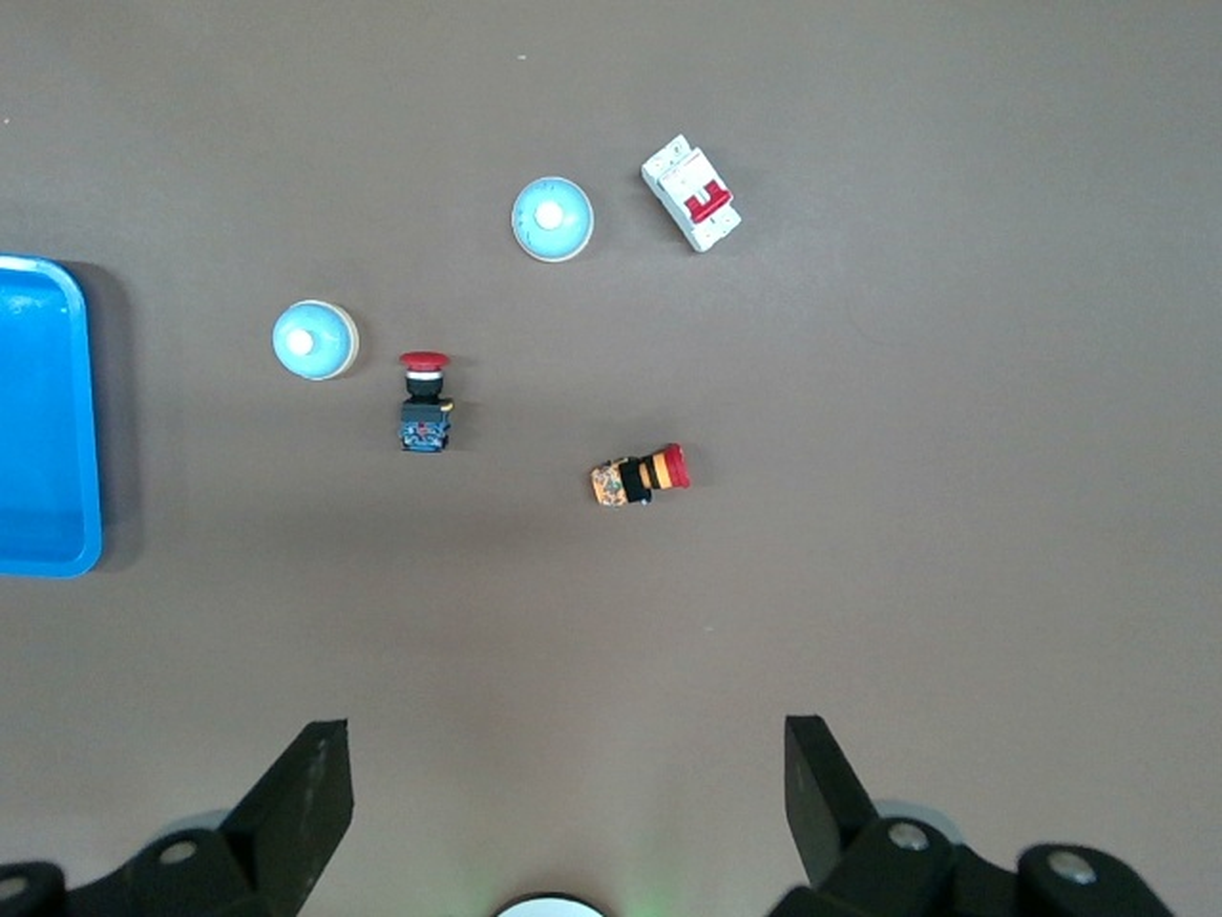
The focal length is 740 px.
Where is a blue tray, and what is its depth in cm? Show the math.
Pixel: (48, 447)
Edge pixels: (50, 262), (50, 575)
Apparent size = 575 - 262 = 313 px
Real size ≈ 25.8 cm
Depth = focal length × real size / apparent size = 740 × 25.8 / 313 = 61.0 cm
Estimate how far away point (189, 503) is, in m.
0.638
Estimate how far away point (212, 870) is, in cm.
9.9
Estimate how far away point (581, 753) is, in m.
0.688
